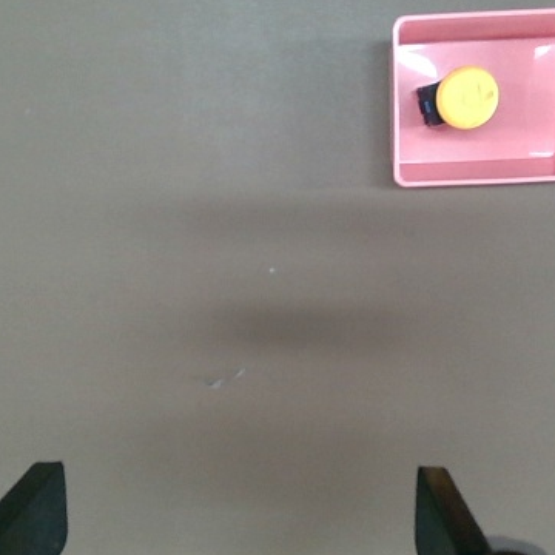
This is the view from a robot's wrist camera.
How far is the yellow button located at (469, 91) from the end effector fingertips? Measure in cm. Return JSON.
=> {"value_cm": 29.9}
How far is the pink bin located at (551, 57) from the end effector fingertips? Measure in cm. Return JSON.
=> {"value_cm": 41.0}
